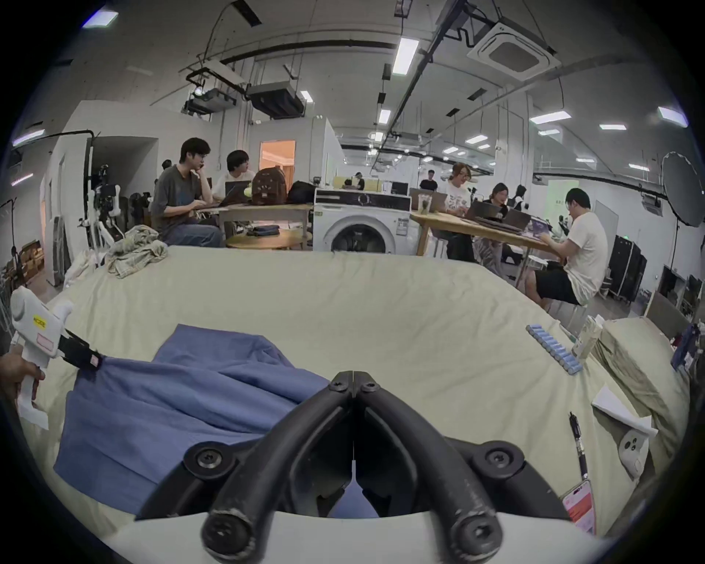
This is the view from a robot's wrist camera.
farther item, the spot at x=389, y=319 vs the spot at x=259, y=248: spot at x=259, y=248
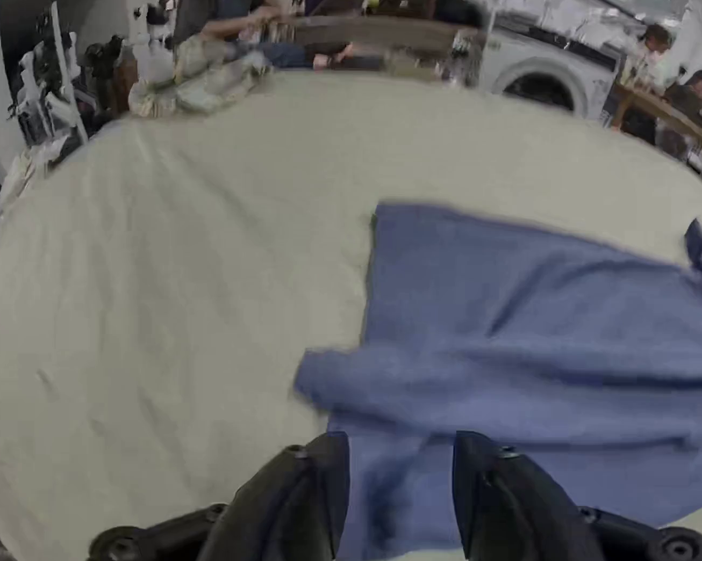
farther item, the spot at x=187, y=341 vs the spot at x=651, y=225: spot at x=651, y=225
